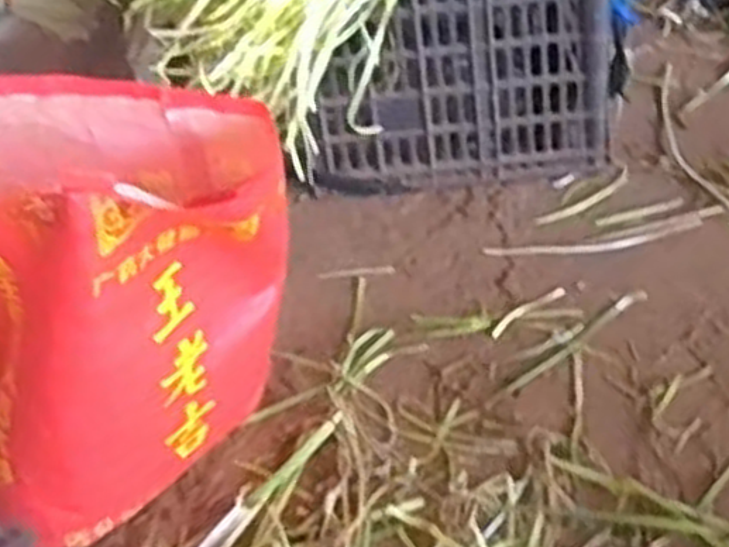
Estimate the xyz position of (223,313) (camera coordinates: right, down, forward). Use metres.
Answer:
(-0.115, 0.032, 0.876)

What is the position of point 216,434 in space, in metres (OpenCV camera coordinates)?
(-0.131, 0.144, 0.956)

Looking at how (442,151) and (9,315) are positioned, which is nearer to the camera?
(9,315)

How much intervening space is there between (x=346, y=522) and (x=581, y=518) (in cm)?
19.2

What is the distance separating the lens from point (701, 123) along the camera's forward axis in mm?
1321

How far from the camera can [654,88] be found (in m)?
1.414

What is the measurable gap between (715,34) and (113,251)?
1117 millimetres

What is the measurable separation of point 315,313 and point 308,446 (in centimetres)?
18.8

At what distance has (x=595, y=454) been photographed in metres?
0.895

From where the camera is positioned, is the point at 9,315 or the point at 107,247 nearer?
the point at 107,247

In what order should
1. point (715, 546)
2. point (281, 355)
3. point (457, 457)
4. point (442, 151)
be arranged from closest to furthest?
point (715, 546) < point (457, 457) < point (281, 355) < point (442, 151)

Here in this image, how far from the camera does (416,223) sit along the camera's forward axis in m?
1.221

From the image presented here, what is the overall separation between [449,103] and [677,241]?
0.312 m

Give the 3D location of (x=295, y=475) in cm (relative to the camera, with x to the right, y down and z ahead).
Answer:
(-5.8, 17.4, 91.8)

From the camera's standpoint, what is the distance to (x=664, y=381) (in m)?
0.957

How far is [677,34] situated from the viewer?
5.077 feet

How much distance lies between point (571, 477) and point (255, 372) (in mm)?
302

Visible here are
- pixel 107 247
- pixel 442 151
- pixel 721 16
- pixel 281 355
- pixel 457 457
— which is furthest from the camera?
pixel 721 16

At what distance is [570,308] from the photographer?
1.054 meters

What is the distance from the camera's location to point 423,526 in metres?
0.858

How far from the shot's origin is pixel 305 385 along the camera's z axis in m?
1.012

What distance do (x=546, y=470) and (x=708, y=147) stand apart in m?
0.578
